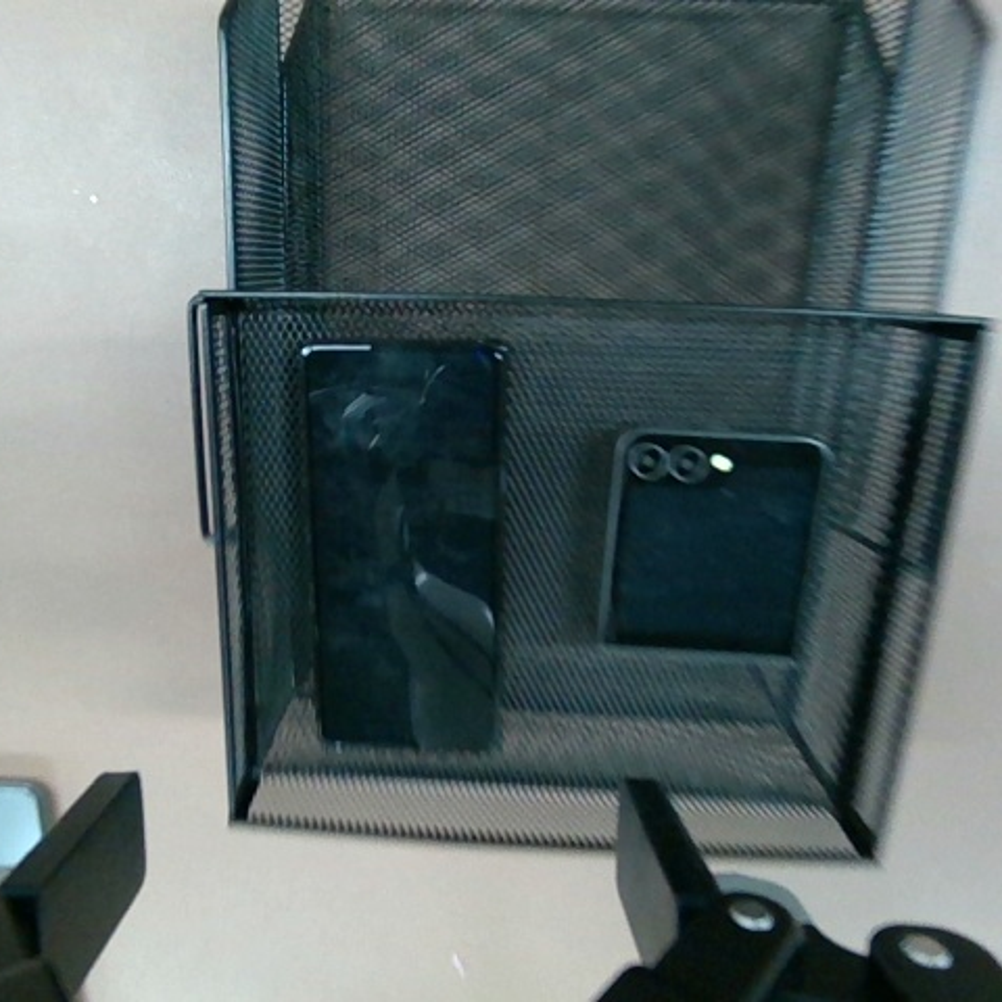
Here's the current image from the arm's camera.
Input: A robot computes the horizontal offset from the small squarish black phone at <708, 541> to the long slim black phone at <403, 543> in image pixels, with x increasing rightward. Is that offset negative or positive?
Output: Negative
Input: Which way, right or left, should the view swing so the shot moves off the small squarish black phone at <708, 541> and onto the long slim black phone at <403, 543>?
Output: Left
